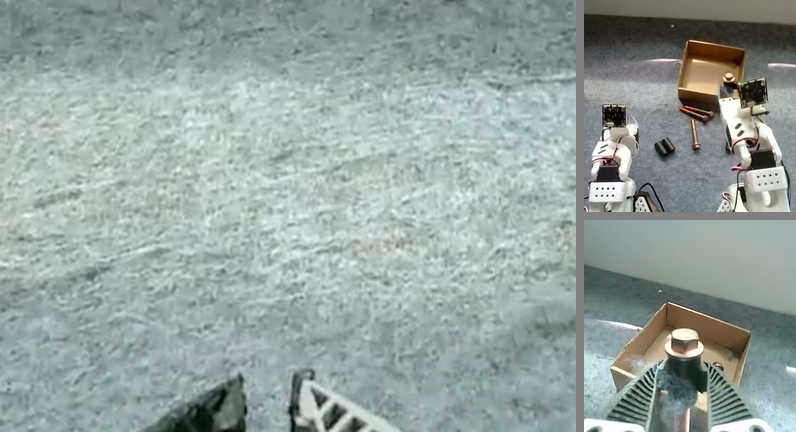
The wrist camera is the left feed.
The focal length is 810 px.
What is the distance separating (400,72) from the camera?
239mm

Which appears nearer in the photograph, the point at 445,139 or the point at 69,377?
the point at 69,377

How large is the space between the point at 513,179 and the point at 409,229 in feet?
0.105

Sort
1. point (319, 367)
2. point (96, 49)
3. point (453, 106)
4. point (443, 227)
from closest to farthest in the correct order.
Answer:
point (319, 367), point (443, 227), point (453, 106), point (96, 49)

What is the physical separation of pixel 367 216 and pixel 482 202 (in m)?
0.030

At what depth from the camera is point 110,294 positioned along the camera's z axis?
0.201m

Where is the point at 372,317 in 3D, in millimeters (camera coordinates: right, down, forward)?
(20, 24, 194)

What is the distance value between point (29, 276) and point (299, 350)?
0.236 feet

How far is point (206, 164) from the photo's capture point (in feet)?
0.734

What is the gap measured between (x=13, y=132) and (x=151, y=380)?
90 millimetres

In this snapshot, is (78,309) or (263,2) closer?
(78,309)

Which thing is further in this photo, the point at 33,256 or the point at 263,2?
the point at 263,2

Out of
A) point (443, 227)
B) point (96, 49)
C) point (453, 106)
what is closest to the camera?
point (443, 227)

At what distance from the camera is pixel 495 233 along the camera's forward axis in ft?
0.675

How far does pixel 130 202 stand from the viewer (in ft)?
0.714

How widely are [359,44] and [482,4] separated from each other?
4.1 centimetres

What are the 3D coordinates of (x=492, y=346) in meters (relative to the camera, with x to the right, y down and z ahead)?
(0.048, 0.030, 0.188)

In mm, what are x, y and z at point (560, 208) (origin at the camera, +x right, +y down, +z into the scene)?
(70, -2, 209)

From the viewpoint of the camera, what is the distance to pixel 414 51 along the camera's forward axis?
9.60 inches

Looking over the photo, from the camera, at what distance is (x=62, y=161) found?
227 millimetres

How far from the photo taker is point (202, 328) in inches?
7.67

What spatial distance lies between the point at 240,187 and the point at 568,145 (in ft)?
0.292

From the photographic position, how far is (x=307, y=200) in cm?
21.5
